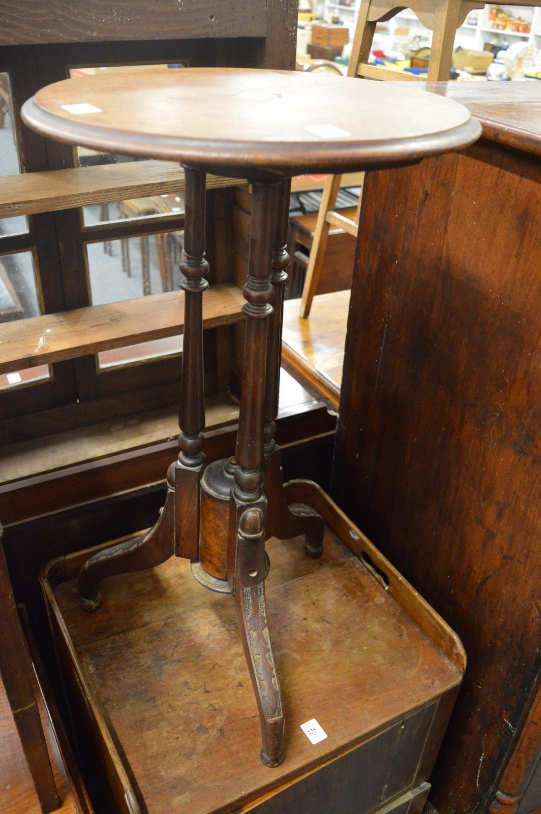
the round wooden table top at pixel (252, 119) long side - 45 cm
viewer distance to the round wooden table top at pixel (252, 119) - 107 cm
